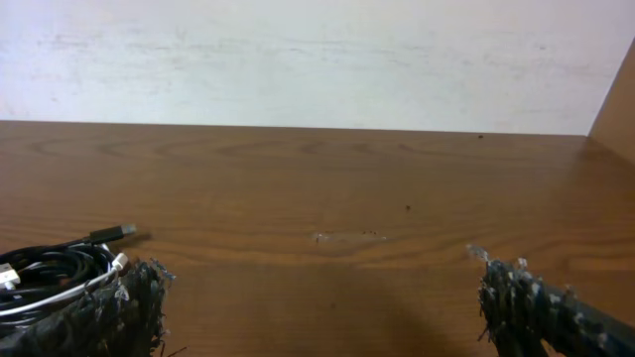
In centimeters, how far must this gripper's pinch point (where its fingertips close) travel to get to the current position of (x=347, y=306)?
20.7

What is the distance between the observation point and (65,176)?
0.446 meters

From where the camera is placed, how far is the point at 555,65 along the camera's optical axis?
0.565 metres

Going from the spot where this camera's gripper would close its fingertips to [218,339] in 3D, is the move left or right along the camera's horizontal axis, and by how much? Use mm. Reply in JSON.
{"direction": "left", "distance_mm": 75}

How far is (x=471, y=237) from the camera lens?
0.367 meters

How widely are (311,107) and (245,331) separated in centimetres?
42.5

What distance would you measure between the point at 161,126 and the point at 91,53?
160 mm

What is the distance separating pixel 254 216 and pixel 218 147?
0.200 meters

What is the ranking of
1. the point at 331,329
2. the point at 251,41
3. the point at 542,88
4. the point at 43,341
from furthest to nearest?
the point at 542,88 → the point at 251,41 → the point at 331,329 → the point at 43,341

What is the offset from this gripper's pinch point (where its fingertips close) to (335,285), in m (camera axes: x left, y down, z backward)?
(-0.020, 0.067, -0.209)

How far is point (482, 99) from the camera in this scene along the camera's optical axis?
59.4 centimetres

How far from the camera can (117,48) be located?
541 mm

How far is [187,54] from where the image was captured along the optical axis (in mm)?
546

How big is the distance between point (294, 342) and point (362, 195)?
223mm

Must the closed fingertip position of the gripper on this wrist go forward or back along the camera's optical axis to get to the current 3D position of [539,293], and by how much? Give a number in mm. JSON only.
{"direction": "back", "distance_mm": 23}

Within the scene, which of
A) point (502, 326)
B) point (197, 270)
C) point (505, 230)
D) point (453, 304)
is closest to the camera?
point (502, 326)

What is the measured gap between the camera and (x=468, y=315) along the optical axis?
0.918ft

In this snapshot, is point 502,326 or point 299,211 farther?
point 299,211

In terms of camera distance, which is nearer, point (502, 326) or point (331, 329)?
point (502, 326)

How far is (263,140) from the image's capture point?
567 millimetres

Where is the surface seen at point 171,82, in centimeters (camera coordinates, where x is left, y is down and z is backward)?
(25.5, -16.7, -57.1)

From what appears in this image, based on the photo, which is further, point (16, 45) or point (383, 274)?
point (16, 45)

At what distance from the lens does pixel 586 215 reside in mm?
412

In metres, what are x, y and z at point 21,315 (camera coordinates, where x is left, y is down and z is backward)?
(0.206, 0.098, -0.225)

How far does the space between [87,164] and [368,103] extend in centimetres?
46.9

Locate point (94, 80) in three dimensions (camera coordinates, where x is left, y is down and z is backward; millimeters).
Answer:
(391, -171, -568)

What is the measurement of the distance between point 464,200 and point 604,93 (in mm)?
417
